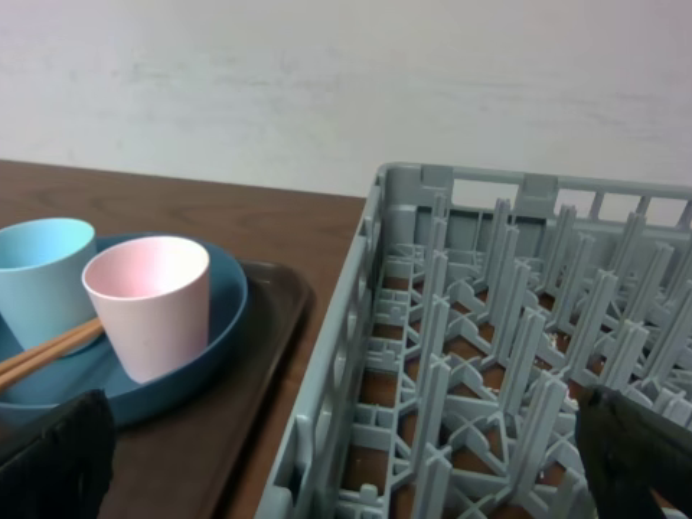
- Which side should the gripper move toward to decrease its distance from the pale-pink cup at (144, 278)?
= left
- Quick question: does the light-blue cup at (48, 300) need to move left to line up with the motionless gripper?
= No.
